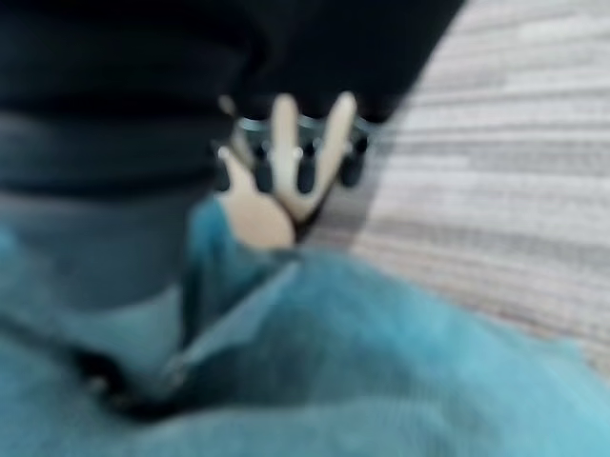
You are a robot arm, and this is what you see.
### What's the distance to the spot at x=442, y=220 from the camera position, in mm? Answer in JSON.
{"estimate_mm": 384}

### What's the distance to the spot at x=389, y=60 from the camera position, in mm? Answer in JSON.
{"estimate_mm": 67}

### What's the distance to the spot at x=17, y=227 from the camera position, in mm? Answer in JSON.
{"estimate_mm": 70}

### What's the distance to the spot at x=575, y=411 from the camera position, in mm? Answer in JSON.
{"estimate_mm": 126}

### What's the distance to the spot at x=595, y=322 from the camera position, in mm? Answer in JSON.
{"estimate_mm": 272}

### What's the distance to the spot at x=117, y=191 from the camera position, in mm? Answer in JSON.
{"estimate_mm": 69}

